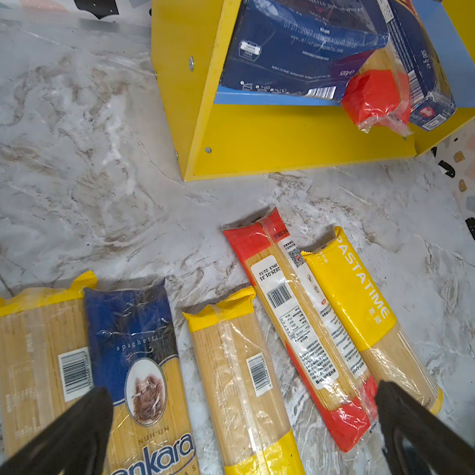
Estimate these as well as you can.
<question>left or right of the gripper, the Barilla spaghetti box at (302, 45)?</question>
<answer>right</answer>
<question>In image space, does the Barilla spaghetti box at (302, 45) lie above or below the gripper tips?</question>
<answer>Above</answer>
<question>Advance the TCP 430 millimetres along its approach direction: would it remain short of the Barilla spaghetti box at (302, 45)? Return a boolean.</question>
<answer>False</answer>
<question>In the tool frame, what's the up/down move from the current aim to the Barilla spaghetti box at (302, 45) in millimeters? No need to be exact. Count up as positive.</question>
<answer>129</answer>
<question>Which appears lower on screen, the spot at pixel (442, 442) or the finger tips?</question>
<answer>The spot at pixel (442, 442)</answer>
